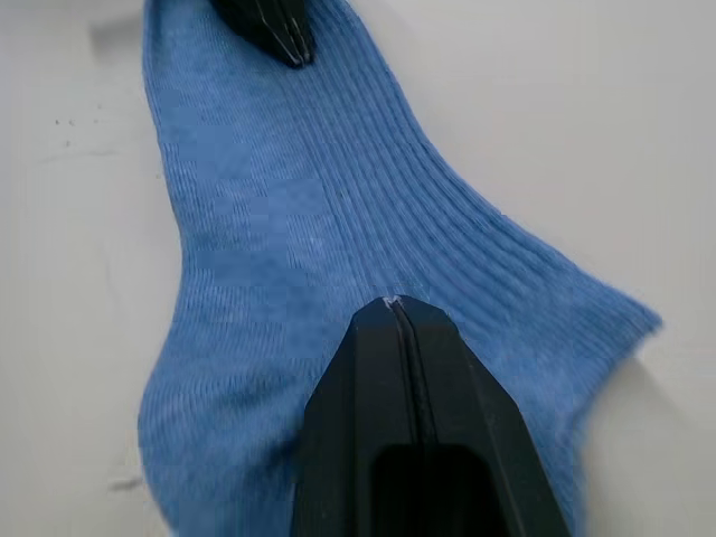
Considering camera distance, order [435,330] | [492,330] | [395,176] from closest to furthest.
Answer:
[435,330]
[492,330]
[395,176]

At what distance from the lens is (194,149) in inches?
5.19

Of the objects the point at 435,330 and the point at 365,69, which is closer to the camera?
the point at 435,330

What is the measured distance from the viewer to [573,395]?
83 mm

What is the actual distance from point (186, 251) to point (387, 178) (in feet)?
0.184

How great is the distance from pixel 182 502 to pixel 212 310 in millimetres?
40

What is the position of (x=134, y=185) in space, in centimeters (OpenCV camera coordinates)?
(-6.8, -2.6, 13.5)

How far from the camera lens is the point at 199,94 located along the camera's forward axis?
14.6 cm

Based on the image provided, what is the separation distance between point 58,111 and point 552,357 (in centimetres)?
18.1

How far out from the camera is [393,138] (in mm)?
127

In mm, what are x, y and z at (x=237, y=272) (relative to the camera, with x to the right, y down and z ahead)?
(-28, 1, 105)

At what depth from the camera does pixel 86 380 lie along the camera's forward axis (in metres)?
0.100

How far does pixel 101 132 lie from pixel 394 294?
0.398 ft

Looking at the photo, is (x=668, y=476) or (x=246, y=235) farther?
(x=246, y=235)

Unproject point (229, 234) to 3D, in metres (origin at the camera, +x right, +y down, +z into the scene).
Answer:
(-0.032, -0.009, 0.112)

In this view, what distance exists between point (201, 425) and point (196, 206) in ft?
0.200

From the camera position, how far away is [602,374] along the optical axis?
0.086 metres

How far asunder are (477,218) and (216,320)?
0.067m

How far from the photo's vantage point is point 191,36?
158mm

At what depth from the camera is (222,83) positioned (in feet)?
0.485

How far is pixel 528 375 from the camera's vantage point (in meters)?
0.087

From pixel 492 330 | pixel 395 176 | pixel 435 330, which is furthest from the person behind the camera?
pixel 395 176
